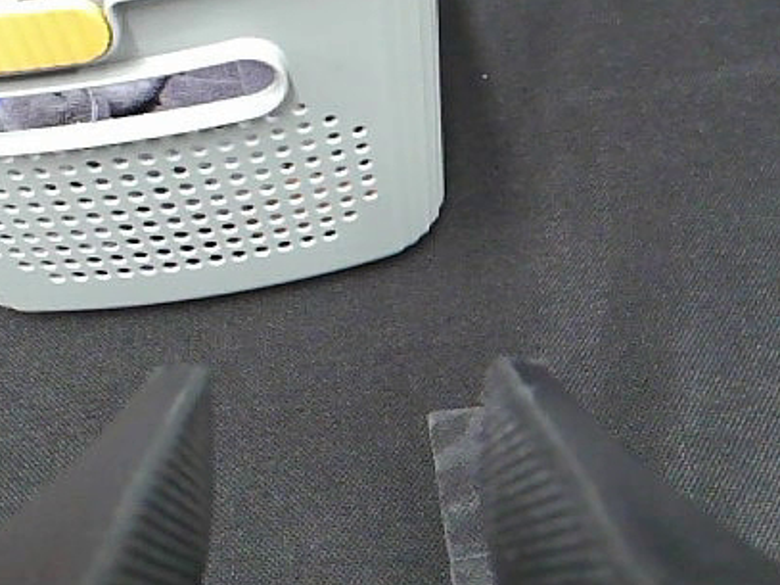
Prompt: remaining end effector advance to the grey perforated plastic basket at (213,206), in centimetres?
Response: The grey perforated plastic basket at (213,206): 25.6 cm.

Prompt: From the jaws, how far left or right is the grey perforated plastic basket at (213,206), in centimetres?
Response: Looks like 4.9 cm to the left.

